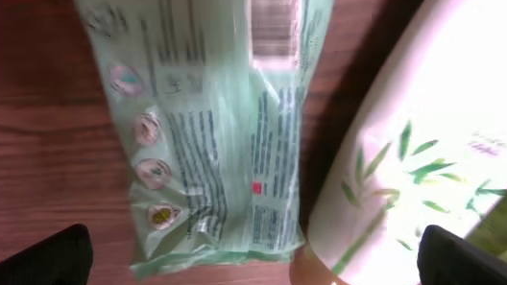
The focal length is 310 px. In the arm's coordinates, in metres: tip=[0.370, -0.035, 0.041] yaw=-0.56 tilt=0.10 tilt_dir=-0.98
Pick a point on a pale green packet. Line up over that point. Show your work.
Pale green packet: pixel (215, 123)
Spot straight below the gripper: (242, 195)
Offset right in the picture ≈ -0.009 m
Offset up in the picture ≈ 0.029 m
Picture right, in the arm's axes = (cos(yaw), sin(yaw)) = (cos(-0.56), sin(-0.56)) = (0.847, -0.531)
Picture up, in the arm's axes = (-sin(yaw), cos(yaw)) = (0.531, 0.847)
Move = offset right × picture right + offset up × picture up = -0.009 × (0.847, -0.531) + 0.029 × (0.531, 0.847) = (0.008, 0.029) m
New position = tip + move = (0.370, -0.035) + (0.008, 0.029) = (0.378, -0.006) m
Length of the move = √(0.008² + 0.029²) = 0.030 m
Lined up already (within 0.02 m)? 0.030 ≥ 0.02, so no
